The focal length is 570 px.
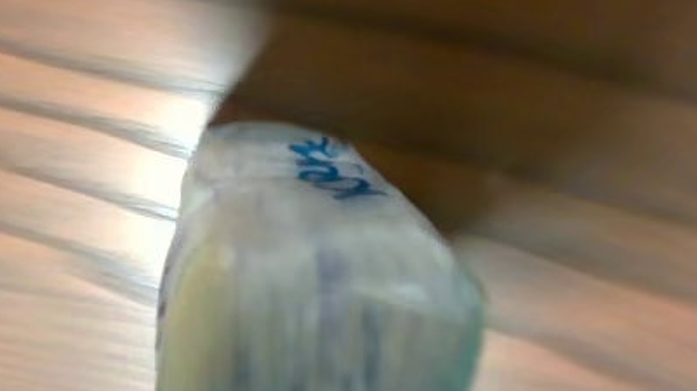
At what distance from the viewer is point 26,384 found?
12.6 cm

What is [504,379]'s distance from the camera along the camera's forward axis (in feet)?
0.37

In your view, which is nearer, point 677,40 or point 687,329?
point 677,40

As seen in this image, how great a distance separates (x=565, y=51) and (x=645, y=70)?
0.036 feet

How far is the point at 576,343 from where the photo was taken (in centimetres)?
10.6

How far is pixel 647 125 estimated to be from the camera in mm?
84

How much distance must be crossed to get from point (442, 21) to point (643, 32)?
26 mm

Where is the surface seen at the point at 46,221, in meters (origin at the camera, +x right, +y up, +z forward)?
(-0.057, -0.005, 0.100)

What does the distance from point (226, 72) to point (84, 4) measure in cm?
2.3

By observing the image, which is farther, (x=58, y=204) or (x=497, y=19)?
(x=58, y=204)

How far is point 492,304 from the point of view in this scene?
103 mm

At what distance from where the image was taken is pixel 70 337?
4.58 inches

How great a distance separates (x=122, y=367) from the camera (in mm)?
120

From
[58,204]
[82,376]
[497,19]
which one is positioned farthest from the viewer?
[82,376]

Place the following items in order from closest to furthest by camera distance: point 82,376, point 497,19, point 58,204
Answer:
1. point 497,19
2. point 58,204
3. point 82,376

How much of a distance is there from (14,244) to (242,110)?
0.185 feet

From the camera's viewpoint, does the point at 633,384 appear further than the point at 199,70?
Yes

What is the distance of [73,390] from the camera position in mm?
125

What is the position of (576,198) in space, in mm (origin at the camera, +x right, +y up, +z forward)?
(35, 0, 91)

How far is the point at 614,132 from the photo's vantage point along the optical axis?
8.5cm

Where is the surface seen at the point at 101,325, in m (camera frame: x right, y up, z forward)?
(-0.051, -0.027, 0.114)

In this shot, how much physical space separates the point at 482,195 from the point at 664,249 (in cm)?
3.0

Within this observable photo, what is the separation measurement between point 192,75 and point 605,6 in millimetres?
58
